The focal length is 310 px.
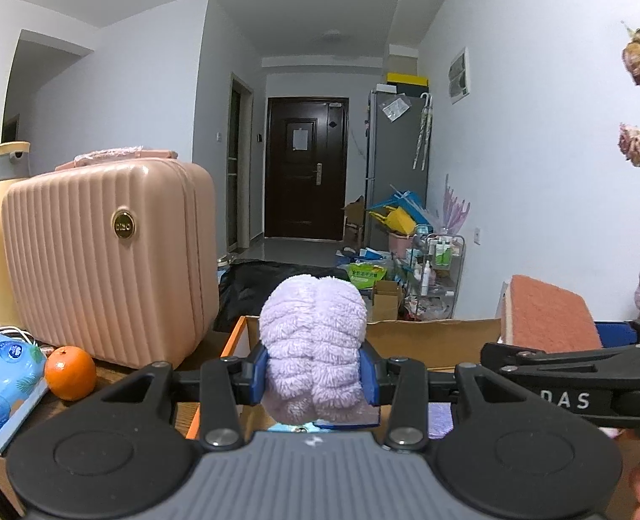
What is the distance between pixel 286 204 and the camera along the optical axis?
4.673m

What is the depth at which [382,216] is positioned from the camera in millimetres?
2635

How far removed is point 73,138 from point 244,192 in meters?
2.216

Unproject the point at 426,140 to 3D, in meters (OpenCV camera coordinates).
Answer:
(0.963, -1.087, 2.605)

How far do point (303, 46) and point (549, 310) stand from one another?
14.414ft

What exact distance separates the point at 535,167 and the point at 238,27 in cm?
336.0

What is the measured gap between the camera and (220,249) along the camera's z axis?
3.211 metres

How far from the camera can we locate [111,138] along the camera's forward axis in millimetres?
2312

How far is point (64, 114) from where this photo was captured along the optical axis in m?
2.254

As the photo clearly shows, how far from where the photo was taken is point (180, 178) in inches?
11.25

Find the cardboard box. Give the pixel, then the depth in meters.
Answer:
(435, 337), 0.346 meters

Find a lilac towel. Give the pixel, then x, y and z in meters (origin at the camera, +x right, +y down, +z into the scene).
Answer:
[313,348], at (-0.003, 0.037, 0.127)

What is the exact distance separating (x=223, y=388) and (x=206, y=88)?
295.6cm

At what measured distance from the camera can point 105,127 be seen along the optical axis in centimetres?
228.3

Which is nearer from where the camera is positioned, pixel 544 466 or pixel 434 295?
pixel 544 466

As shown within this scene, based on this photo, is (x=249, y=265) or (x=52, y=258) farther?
(x=249, y=265)

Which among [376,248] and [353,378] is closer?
[353,378]

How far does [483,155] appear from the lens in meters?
1.509

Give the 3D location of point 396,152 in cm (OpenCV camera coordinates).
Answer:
(68.5, -96.6, 266.5)
